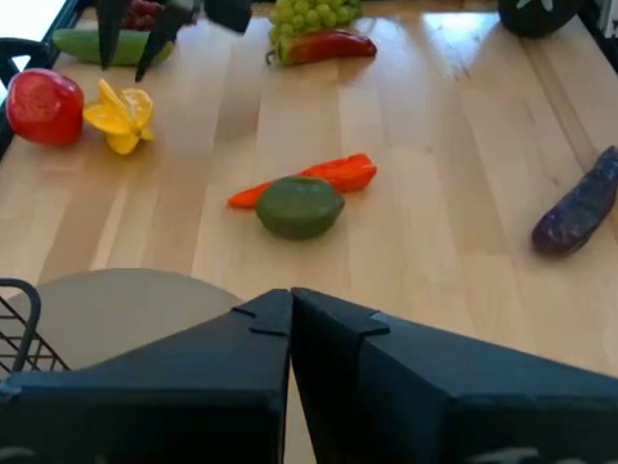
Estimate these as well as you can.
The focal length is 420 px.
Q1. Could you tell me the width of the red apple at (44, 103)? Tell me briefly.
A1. About 79 millimeters across.

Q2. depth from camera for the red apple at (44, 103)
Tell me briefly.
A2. About 449 millimeters from the camera.

